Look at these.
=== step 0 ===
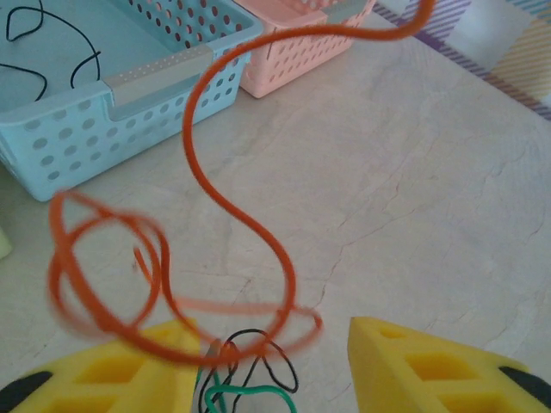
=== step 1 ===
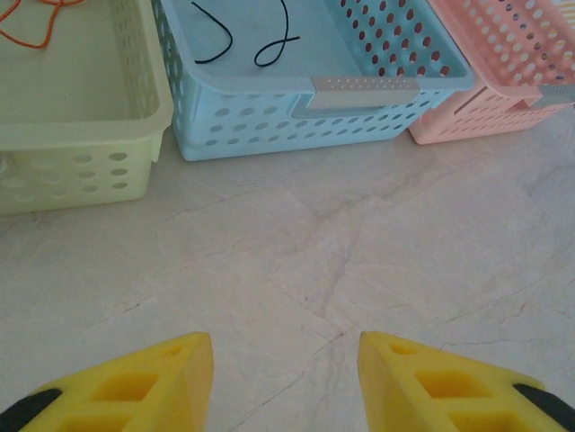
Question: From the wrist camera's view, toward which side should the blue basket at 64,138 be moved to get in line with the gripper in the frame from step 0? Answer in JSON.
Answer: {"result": "right"}

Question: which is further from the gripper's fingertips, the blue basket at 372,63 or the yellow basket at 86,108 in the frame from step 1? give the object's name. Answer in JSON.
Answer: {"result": "blue basket"}

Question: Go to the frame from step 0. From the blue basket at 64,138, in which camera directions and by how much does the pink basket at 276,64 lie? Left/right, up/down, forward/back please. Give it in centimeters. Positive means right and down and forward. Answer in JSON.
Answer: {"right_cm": 12.9, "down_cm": -9.4, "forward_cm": 11.7}

